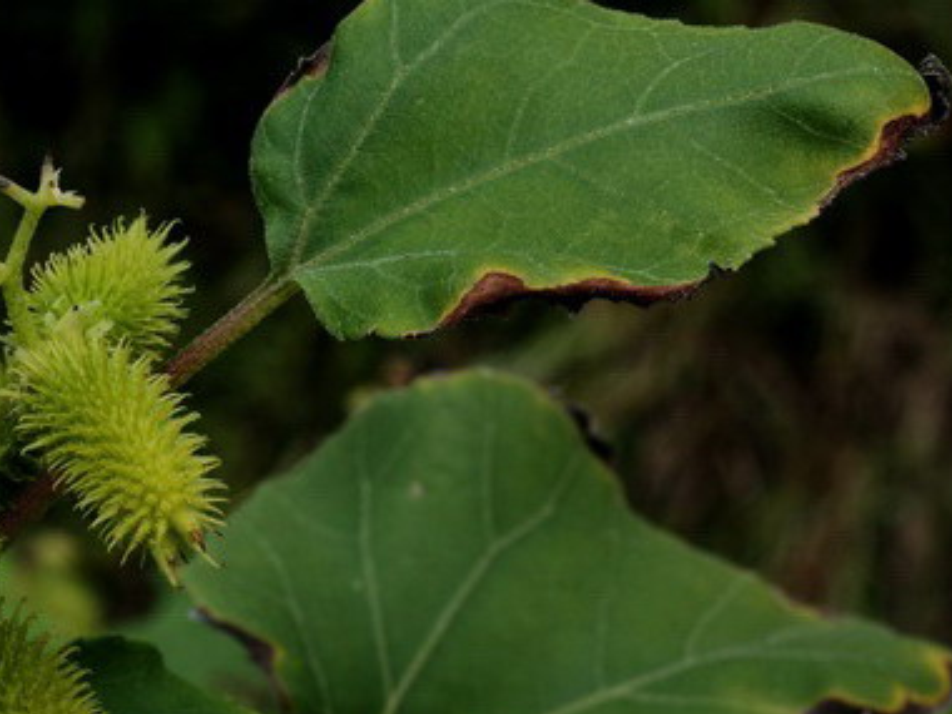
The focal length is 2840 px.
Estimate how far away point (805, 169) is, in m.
0.24
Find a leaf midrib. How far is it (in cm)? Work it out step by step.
Location: (544, 156)
Edges: (289, 261), (870, 66)
Size in the image = √((870 − 289)² + (261 − 66)²) = 613 px
Physical size ≈ 5.5 cm
Distance = focal length × physical size ÷ size in the image = 2840 × 5.5 ÷ 613 = 25.5 cm
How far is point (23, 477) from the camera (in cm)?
24.6
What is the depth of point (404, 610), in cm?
33.7
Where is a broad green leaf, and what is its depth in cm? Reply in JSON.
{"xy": [159, 700], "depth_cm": 27.0}
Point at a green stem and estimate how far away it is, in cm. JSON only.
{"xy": [176, 379], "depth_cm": 24.3}
